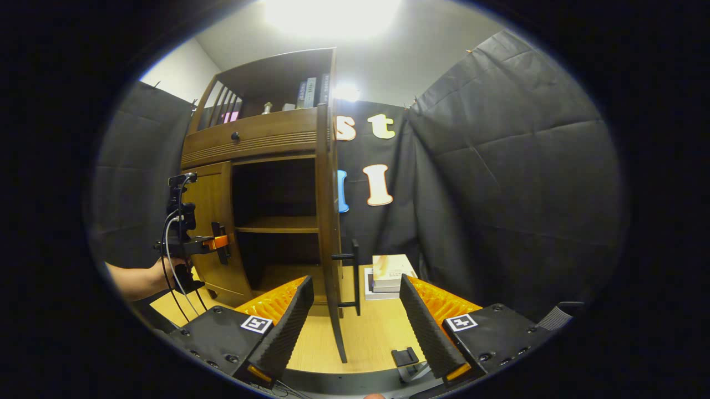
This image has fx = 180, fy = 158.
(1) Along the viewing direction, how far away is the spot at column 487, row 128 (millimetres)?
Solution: 505 millimetres.
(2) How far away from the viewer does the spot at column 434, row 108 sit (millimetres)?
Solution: 867 millimetres.
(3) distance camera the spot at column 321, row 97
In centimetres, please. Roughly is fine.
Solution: 55 centimetres.
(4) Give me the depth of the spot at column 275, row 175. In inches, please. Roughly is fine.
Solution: 32 inches.
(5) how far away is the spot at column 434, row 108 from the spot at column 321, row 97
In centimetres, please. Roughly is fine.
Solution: 72 centimetres.
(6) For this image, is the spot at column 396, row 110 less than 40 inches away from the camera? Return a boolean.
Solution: False
